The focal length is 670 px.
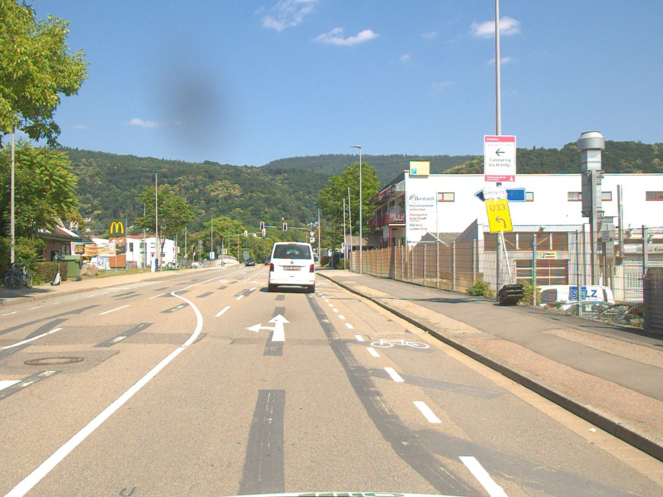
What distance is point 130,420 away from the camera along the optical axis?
6326 millimetres

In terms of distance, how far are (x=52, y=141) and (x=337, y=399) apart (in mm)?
19829

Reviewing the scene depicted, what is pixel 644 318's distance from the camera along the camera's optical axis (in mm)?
11340

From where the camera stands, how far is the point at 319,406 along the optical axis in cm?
713

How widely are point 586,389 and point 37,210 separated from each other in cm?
3094

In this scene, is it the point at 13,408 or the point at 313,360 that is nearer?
the point at 13,408

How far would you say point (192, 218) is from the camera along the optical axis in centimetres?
7246

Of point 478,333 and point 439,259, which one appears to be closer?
point 478,333

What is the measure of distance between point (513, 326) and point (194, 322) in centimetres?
720

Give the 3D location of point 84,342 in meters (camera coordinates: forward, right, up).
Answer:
(12.39, -4.61, -1.67)

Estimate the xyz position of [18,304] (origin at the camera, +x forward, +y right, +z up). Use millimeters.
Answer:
(22977, -10862, -1852)

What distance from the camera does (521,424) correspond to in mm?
6537

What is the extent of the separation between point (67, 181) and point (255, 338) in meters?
26.3

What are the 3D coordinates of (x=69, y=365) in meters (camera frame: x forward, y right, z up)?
(9.62, -3.80, -1.61)

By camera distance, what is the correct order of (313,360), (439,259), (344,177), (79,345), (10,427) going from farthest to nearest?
(344,177)
(439,259)
(79,345)
(313,360)
(10,427)

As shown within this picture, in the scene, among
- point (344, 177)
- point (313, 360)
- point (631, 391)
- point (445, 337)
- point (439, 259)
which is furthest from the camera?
point (344, 177)

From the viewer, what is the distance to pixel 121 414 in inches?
257

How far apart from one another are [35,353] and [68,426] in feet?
18.1

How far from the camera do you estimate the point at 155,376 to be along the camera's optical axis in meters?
8.56

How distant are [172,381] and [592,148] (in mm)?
35443

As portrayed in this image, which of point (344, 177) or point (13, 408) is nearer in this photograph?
point (13, 408)

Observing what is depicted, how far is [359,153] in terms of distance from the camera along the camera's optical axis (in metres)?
50.3

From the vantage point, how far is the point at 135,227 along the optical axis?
69396 mm
